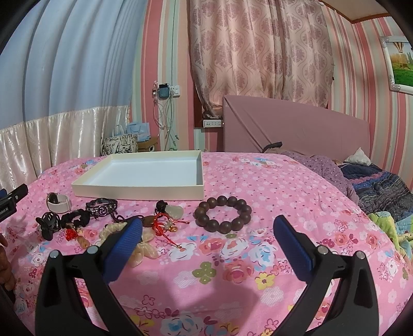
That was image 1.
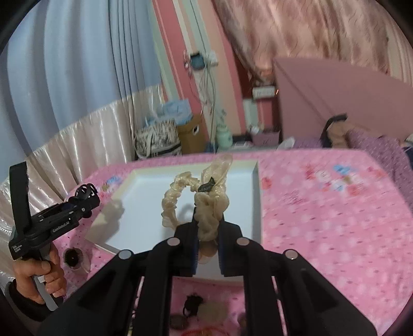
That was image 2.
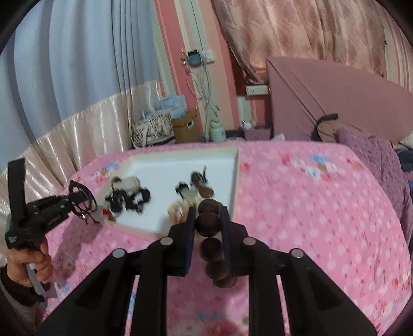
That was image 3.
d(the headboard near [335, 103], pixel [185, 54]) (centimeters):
105
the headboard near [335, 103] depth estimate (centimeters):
70
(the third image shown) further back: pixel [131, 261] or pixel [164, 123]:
pixel [164, 123]
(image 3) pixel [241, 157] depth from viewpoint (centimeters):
38
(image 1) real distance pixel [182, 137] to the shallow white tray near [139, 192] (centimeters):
101
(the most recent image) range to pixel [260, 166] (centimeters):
34
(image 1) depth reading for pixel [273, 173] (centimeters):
41
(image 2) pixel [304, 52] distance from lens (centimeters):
64
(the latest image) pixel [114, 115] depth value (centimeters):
63
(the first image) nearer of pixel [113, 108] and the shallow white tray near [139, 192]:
shallow white tray near [139, 192]
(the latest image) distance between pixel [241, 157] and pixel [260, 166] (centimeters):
6
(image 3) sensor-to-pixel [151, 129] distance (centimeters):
80
